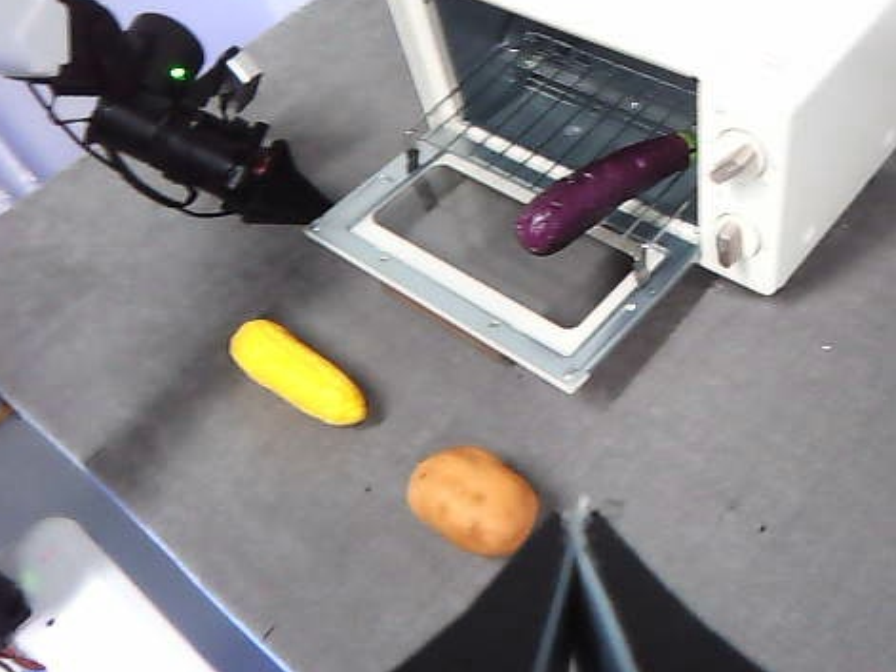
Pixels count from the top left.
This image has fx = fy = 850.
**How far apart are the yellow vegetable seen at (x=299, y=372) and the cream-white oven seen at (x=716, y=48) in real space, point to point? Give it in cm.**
37.2cm

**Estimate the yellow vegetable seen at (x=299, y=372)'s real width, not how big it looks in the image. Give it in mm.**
44mm

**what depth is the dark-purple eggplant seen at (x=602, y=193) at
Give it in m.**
0.602m

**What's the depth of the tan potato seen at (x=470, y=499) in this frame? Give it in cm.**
54.3cm

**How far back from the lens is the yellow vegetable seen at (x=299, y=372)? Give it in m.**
0.641m

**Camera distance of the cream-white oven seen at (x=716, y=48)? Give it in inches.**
21.0in

